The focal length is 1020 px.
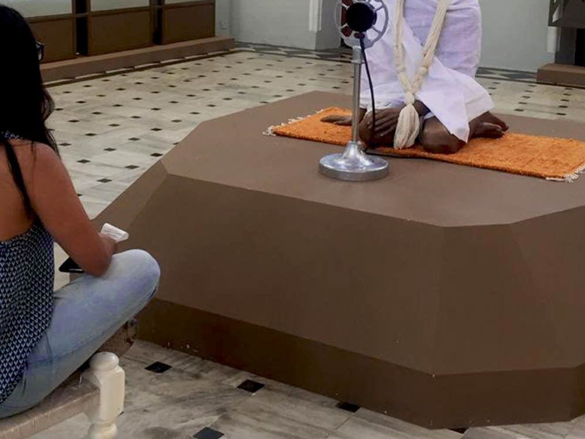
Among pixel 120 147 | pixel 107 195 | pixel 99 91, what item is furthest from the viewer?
pixel 99 91

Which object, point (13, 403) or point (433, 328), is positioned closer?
point (13, 403)

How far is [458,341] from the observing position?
10.9 feet

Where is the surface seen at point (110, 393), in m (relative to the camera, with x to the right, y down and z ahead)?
(-0.46, 0.44, 2.57)

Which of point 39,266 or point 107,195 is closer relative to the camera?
point 39,266

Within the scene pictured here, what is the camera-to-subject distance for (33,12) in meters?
10.2

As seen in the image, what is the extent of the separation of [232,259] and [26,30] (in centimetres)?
160

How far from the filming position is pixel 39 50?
7.94 ft

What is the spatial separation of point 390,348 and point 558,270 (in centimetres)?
65

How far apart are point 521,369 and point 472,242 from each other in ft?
1.47

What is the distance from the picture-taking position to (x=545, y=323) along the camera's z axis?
3380 millimetres

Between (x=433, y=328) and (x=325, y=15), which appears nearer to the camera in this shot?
(x=433, y=328)

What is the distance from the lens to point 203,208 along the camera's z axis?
3942mm

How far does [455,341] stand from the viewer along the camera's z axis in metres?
3.32

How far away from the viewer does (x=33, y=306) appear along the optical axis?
2.48 metres

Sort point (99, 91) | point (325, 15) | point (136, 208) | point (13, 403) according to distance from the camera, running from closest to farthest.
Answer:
point (13, 403) → point (136, 208) → point (99, 91) → point (325, 15)

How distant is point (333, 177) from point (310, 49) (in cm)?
951

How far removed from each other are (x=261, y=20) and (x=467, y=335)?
10.9 m

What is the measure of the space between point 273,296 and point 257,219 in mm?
323

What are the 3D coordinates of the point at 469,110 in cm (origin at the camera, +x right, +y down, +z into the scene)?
(80, -49, 460)

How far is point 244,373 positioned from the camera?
3.71 meters

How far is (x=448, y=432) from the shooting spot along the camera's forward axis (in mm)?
3303

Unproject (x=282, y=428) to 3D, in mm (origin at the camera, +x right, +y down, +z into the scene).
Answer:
(-33, 673, 3303)
